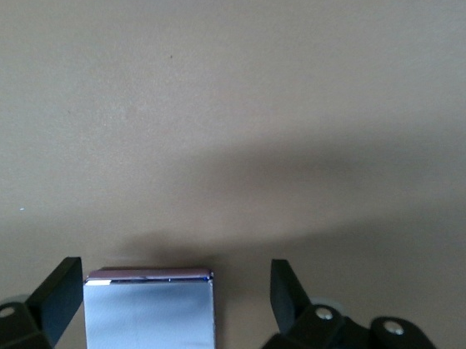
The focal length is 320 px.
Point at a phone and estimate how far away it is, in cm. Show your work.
Pixel: (146, 307)
Endpoints: (84, 308), (213, 308)
Size in pixels = 213 - 84 = 129 px
True size ≈ 7.4 cm
Depth = focal length × true size / size in pixels = 320 × 7.4 / 129 = 18.4 cm
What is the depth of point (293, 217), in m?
0.187
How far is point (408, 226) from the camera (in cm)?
18.1
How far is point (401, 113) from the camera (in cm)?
17.8
